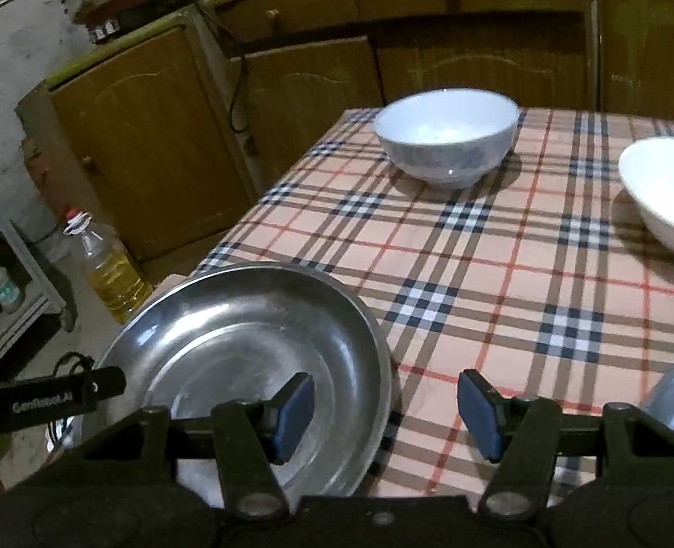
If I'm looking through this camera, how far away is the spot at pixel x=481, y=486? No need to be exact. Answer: 183 millimeters
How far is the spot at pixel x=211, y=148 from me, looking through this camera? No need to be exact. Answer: 976 millimeters
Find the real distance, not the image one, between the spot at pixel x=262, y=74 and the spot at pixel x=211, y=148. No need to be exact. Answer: 233 millimeters
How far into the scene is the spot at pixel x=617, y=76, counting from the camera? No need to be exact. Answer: 483 millimeters
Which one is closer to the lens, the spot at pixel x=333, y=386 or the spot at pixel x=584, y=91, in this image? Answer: the spot at pixel x=333, y=386
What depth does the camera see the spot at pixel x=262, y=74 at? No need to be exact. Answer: 839 millimeters
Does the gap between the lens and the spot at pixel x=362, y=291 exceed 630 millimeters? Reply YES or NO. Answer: NO
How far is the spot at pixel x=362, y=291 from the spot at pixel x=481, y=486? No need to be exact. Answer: 162 millimeters
